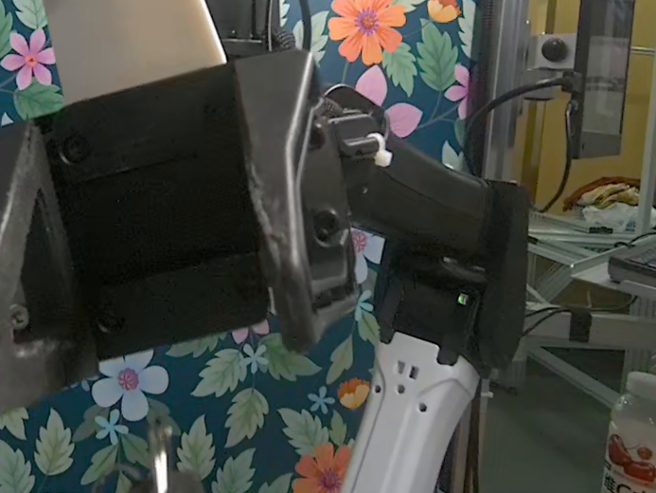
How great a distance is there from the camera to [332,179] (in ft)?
0.650

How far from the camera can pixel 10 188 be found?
144 mm

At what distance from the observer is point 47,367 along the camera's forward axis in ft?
0.500

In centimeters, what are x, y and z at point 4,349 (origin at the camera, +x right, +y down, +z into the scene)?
(-7.2, 2.2, 13.3)

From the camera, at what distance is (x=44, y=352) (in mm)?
151

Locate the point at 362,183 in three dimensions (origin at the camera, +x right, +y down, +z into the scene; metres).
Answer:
(0.014, -0.032, 0.348)

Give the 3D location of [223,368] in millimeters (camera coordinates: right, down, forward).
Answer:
(-129, 131, 760)

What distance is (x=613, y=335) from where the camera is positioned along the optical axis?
2.737 feet

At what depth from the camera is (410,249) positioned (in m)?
0.490

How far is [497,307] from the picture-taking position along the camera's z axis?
0.497m

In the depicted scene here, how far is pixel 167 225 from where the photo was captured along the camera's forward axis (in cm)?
17.3

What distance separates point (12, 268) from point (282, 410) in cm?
67.8

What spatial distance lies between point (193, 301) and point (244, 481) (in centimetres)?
66.3

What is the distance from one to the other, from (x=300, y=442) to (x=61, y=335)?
675 mm

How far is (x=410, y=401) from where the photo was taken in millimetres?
496
